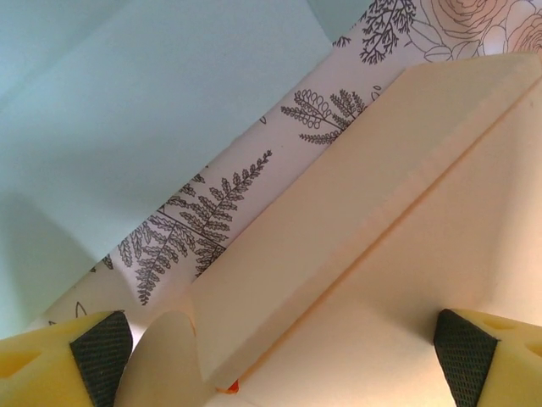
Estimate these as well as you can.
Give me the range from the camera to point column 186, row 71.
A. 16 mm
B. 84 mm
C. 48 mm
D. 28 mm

B.

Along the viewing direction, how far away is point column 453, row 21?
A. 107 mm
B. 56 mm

A.

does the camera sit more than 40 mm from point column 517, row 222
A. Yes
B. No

A.

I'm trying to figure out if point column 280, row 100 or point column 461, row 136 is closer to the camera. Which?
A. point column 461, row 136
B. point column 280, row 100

A.

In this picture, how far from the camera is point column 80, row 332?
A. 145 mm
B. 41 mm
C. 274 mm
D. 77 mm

D.

